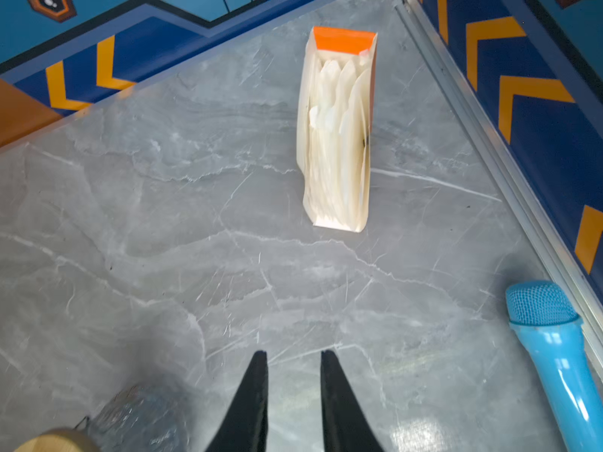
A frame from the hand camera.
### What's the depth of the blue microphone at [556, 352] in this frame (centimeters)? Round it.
22 cm.

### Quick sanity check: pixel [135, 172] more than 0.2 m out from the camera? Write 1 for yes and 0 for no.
1

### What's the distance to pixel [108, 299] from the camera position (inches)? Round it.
13 in.

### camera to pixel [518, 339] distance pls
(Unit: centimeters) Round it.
26 cm.

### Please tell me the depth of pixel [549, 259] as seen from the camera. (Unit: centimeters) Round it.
27 cm.

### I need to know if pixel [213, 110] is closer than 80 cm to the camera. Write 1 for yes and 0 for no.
1

